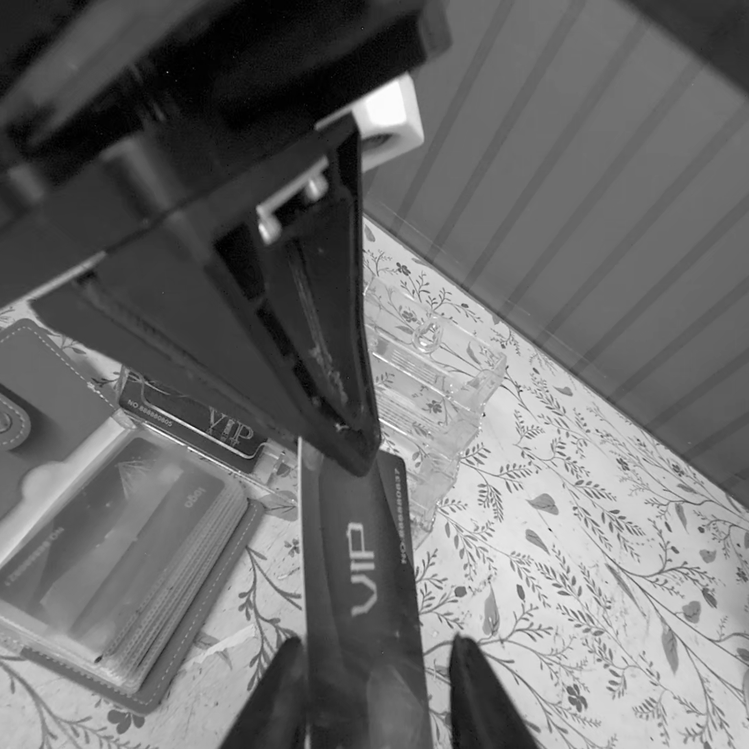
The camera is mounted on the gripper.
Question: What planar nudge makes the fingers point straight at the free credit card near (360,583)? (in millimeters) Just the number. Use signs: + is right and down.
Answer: -4, -4

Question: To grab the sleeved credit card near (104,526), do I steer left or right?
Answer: left

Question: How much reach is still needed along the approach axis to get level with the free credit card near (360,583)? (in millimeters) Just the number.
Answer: 16

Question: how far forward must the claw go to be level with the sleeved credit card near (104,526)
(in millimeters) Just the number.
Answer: 102

